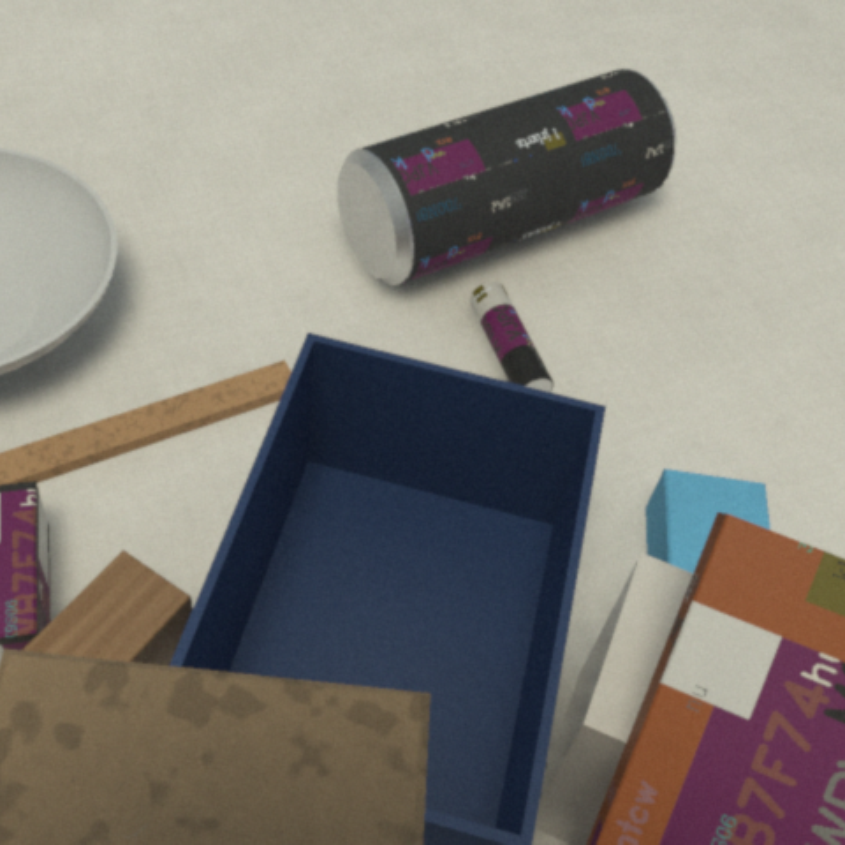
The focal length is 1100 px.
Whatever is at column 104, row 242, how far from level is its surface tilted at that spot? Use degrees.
58 deg.
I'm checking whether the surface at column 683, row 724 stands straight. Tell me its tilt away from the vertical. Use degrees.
53 deg.
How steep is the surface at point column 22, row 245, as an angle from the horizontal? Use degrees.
34 deg.
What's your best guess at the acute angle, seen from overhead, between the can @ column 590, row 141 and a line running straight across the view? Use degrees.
32 deg.
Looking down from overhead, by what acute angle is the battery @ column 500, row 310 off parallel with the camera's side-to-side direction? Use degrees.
71 deg.
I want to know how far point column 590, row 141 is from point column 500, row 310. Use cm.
8 cm.
